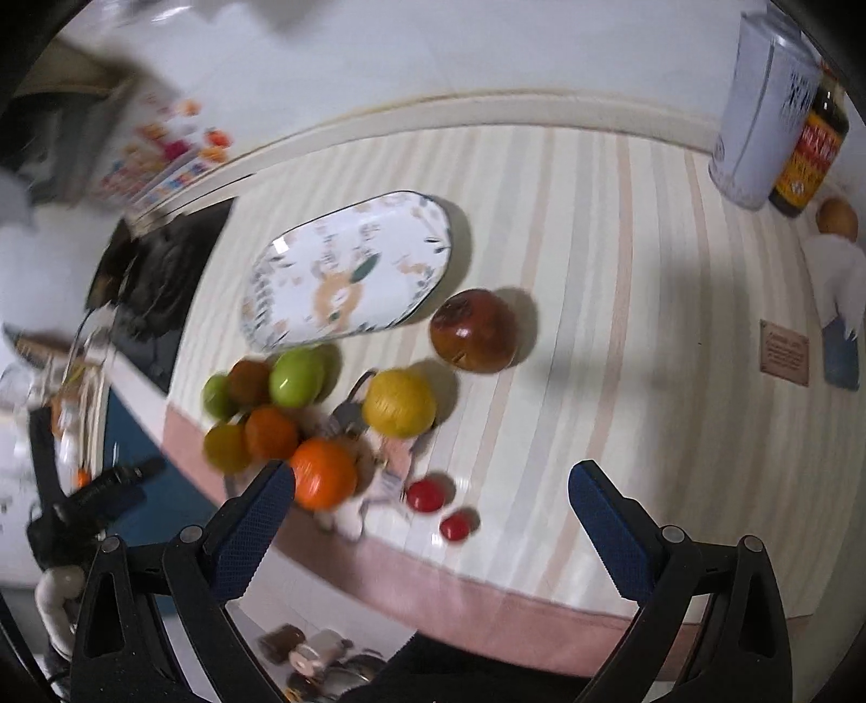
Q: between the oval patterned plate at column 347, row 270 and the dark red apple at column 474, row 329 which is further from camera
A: The oval patterned plate
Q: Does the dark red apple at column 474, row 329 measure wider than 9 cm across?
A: No
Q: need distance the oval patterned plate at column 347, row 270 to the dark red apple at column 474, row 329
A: 18.8 cm
